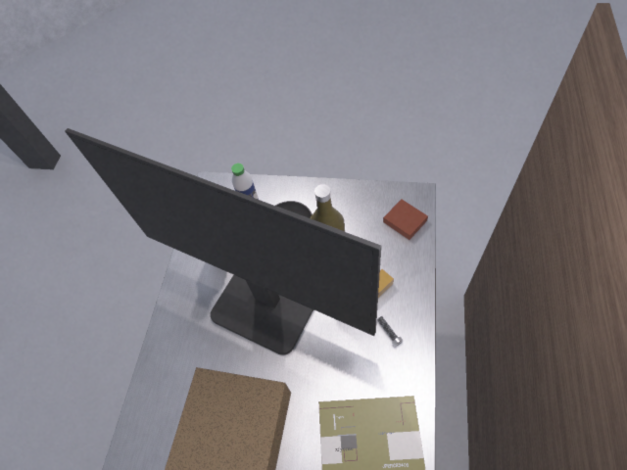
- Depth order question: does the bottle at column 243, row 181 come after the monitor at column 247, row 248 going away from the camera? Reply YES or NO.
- YES
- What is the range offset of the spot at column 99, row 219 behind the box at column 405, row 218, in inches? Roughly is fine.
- Approximately 41 inches
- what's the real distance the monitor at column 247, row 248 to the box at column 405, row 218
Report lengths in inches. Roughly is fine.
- Approximately 19 inches
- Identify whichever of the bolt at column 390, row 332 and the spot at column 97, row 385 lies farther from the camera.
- The spot at column 97, row 385
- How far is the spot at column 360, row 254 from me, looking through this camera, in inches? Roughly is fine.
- Approximately 25 inches
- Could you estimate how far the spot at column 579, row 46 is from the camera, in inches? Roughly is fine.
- Approximately 33 inches
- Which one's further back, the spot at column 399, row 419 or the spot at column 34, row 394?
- The spot at column 34, row 394
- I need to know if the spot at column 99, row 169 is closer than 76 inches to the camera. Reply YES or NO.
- YES
